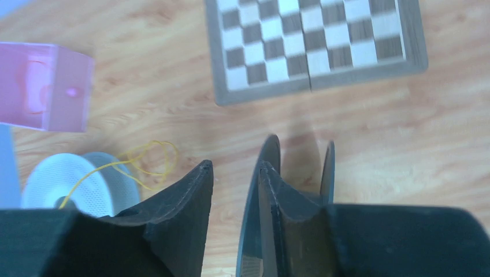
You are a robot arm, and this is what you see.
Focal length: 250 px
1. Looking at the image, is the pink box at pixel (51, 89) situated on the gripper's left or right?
Left
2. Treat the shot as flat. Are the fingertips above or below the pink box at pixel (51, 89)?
Below
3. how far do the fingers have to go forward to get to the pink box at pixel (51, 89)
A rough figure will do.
About 25 centimetres
